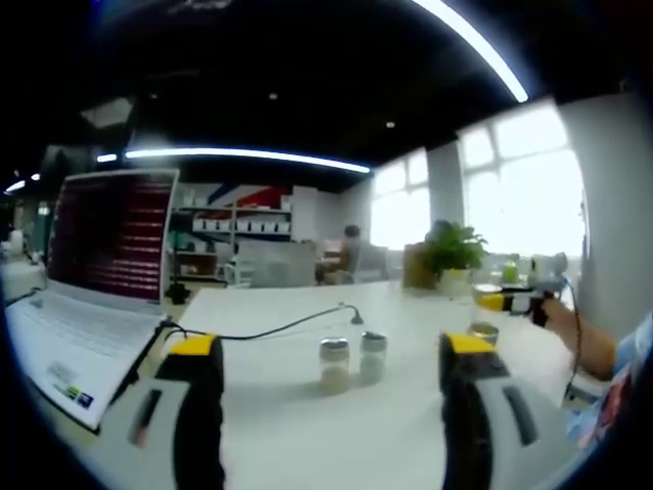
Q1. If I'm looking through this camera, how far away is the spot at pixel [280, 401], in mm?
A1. 255 mm

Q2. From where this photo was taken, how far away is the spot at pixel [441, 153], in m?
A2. 2.637 m

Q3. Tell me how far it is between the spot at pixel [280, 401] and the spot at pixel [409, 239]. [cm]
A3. 346.0 cm

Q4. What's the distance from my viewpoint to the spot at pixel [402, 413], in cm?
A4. 21.9 cm

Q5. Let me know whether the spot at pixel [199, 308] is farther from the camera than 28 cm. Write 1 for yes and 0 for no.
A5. 1

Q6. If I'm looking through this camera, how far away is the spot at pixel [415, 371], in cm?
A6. 33.0 cm

